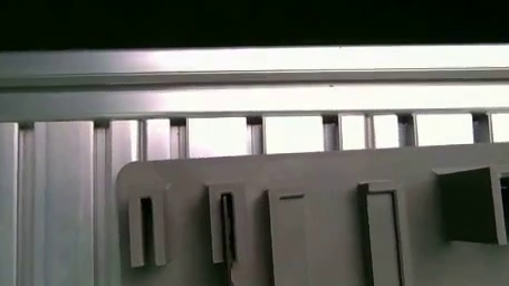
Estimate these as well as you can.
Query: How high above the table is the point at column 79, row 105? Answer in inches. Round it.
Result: Approx. 0 inches
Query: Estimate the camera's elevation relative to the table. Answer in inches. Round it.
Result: Approx. 9 inches
